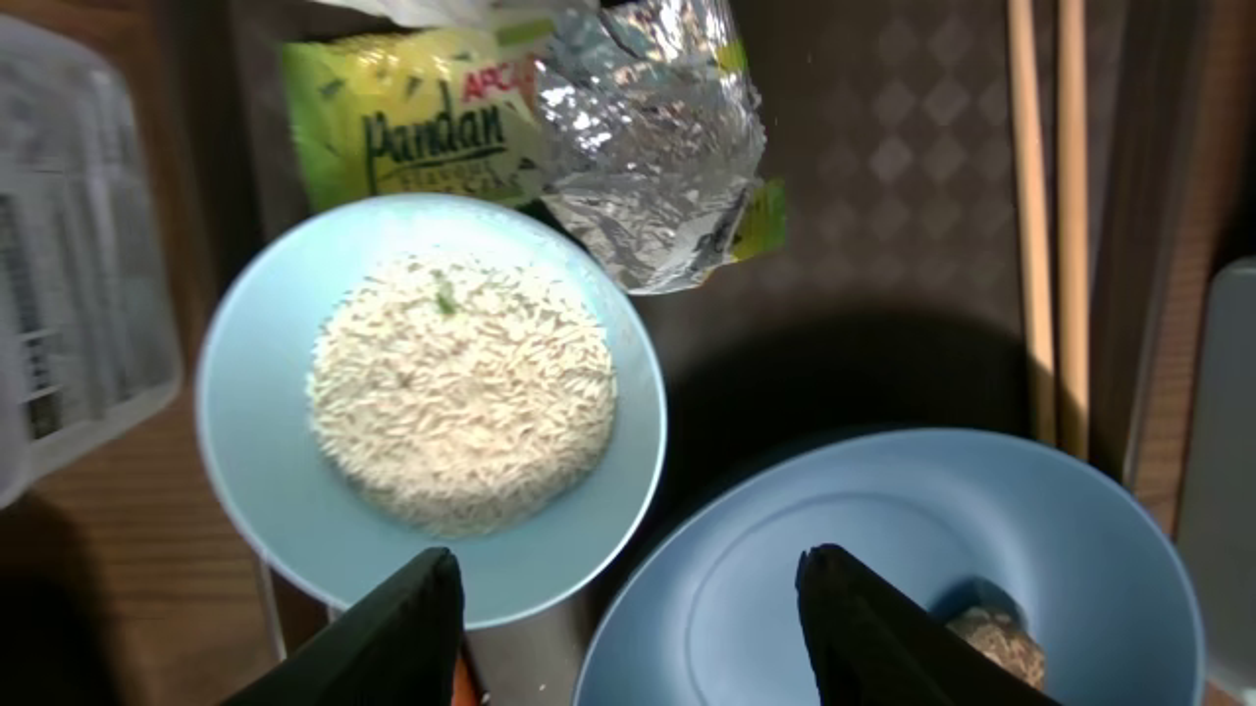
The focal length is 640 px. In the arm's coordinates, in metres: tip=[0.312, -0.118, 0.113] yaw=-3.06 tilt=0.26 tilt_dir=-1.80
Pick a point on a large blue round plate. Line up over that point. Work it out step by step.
Large blue round plate: pixel (962, 508)
Going straight down, the gripper lands at: (602, 395)
Error right in the image ~ 0.127 m
Error up in the image ~ -0.045 m
Image right, in the arm's axes = (cos(yaw), sin(yaw)) = (cos(-3.06), sin(-3.06)) = (-0.997, -0.082)
Image up, in the arm's axes = (-sin(yaw), cos(yaw)) = (0.082, -0.997)
Move = error right * image right + error up * image up = 0.127 * (-0.997, -0.082) + (-0.045) * (0.082, -0.997) = (-0.130, 0.034) m
Goal = tip + move = (0.312, -0.118) + (-0.130, 0.034) = (0.182, -0.084) m
Distance to move = sqrt((-0.130)**2 + 0.034**2) = 0.134 m
Lined up before moving (within 0.02 m)? 0.134 >= 0.02, so no
